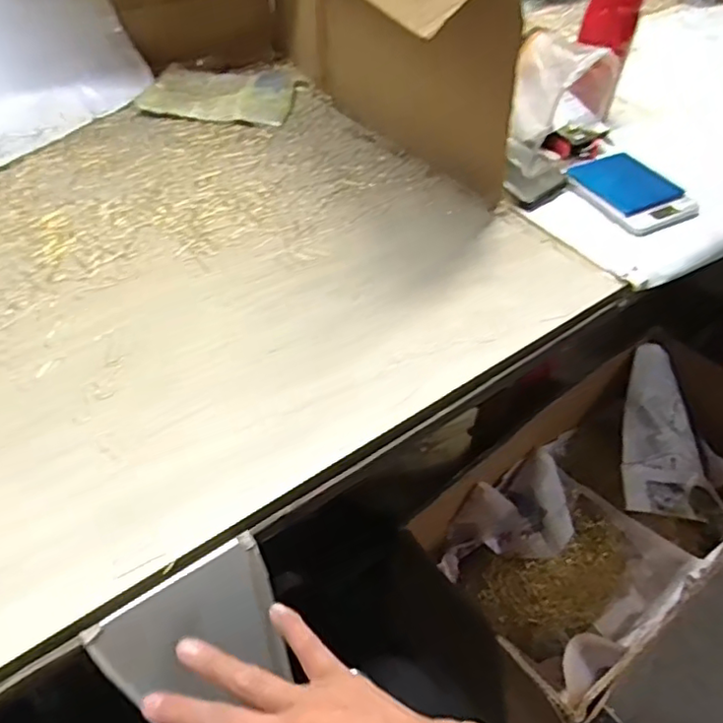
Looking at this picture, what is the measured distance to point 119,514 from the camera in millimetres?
435

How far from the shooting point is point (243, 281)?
0.600 meters

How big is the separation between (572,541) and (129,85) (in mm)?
929

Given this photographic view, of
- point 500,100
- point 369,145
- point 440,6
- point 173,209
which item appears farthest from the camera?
point 369,145

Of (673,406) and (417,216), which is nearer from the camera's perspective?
(417,216)

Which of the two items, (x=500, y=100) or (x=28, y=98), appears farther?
(x=28, y=98)

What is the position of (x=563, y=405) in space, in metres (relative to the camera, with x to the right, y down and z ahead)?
(0.333, 0.072, 1.009)

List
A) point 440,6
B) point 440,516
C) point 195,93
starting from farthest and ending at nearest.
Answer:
1. point 440,516
2. point 195,93
3. point 440,6

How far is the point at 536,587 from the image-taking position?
885 mm

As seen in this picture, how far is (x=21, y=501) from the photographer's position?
44.5 centimetres

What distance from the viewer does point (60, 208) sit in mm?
686

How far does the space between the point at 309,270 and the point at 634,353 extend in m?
0.643

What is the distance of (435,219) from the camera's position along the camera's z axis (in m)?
0.691

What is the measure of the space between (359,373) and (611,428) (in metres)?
0.655

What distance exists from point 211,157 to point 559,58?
1.419 feet

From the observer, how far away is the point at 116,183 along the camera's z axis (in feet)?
2.376

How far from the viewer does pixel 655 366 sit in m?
1.031

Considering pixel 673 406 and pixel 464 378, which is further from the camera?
pixel 673 406

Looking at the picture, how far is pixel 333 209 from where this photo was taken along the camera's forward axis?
0.692 metres

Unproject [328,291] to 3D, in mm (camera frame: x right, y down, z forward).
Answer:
(-31, -67, 588)

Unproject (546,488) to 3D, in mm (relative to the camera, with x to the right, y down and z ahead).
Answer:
(293, 201, 974)

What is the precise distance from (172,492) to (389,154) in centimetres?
51.7

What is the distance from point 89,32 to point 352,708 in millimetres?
915
